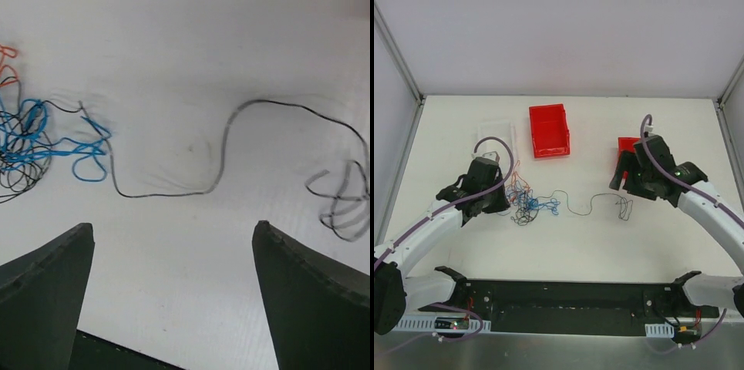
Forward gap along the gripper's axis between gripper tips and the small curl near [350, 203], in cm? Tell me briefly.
Estimated 6.3 centimeters.

